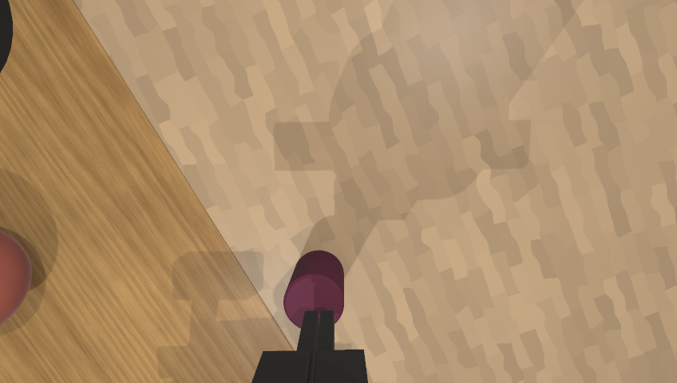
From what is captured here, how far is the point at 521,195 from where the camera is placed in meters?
0.20

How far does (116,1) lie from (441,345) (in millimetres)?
277

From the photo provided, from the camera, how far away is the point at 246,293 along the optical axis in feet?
0.68

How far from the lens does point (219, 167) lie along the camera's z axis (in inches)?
7.74

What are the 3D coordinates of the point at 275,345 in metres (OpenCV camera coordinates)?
(-0.040, 0.098, 0.211)

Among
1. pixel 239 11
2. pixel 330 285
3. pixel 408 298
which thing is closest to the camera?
pixel 330 285

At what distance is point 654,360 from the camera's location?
0.21m

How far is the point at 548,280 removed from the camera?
20.4 centimetres

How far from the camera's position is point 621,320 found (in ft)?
0.68

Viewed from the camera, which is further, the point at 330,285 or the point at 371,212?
the point at 371,212

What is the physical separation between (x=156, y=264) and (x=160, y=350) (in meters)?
0.06

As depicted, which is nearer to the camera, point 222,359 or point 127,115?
point 127,115

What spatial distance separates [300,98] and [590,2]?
16.7 centimetres

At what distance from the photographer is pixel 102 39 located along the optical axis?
0.615 feet

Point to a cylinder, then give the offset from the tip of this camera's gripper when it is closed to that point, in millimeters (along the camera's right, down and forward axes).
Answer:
[315,286], offset (-2, -15, 9)

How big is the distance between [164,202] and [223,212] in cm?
3.6

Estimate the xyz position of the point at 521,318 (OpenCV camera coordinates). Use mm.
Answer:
(114, 79, 207)

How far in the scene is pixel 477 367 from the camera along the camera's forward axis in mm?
212
